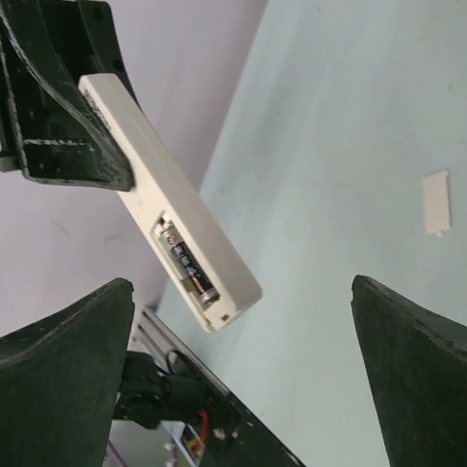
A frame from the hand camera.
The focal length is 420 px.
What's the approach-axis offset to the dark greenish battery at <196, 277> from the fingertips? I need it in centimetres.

3.0 cm in the pointing direction.

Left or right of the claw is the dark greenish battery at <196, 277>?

Left.

